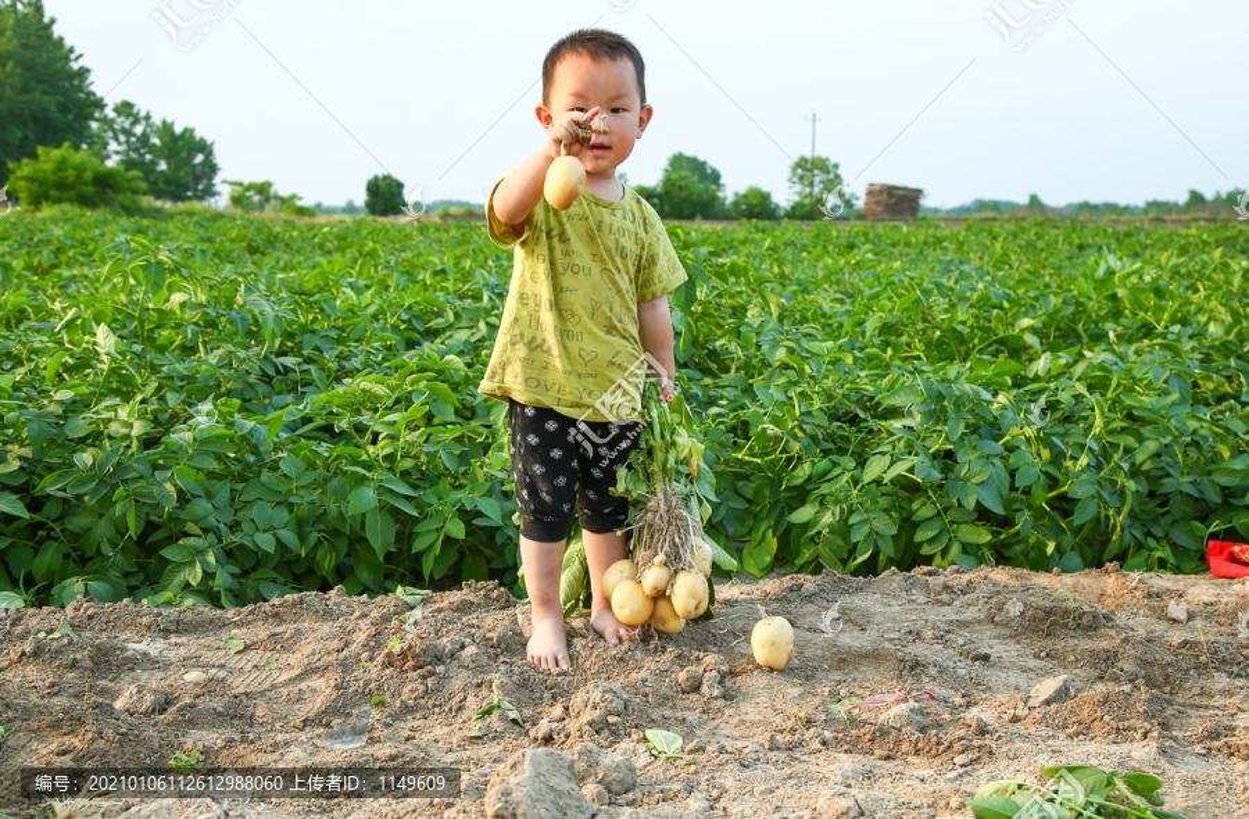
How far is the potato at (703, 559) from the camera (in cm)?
222.7
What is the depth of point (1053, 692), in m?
2.045
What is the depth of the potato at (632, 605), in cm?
219.7
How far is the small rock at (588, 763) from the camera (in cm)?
168.1
